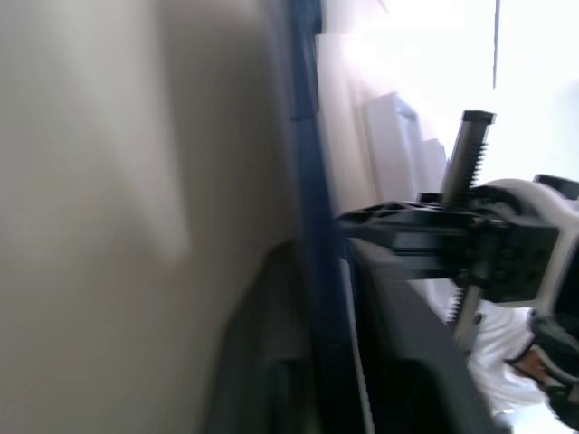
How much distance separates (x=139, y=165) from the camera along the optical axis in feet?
0.287

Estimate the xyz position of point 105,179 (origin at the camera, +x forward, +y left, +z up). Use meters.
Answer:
(0.080, 0.042, 0.009)

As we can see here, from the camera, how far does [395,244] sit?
0.137 metres

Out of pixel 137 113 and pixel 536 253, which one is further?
pixel 536 253

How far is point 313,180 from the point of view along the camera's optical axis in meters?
0.076

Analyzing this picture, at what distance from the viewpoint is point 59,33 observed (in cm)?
7.7

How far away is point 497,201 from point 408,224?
0.161ft

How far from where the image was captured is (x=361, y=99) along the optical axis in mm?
252

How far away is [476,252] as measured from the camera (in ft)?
0.477

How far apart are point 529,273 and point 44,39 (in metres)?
0.173

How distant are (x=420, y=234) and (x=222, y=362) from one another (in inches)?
4.13

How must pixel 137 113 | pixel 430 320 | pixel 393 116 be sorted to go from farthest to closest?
pixel 393 116 → pixel 137 113 → pixel 430 320

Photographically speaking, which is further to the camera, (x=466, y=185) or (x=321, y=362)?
(x=466, y=185)

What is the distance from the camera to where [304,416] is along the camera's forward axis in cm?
6.1

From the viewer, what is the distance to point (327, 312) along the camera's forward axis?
2.71 inches

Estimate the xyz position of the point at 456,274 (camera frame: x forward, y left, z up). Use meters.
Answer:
(0.150, -0.070, -0.024)

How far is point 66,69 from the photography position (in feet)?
0.252

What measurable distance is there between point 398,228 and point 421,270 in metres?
0.022

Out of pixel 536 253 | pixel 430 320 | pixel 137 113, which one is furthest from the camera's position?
pixel 536 253

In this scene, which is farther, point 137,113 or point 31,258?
point 137,113

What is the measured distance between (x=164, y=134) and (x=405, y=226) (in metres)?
0.096

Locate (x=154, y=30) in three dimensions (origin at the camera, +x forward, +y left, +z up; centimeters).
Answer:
(10.0, 3.9, 5.4)
